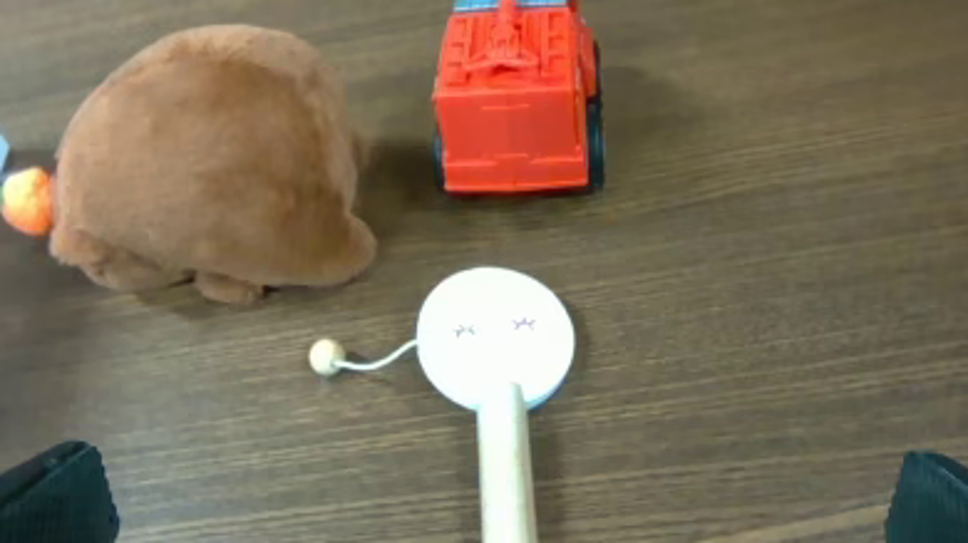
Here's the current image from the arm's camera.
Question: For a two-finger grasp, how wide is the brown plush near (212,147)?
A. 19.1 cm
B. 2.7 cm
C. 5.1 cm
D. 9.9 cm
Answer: D

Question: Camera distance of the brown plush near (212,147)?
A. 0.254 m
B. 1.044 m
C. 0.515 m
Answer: A

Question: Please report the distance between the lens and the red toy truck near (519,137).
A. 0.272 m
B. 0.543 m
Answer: A

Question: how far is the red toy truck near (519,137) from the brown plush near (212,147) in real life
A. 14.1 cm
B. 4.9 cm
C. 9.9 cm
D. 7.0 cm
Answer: C

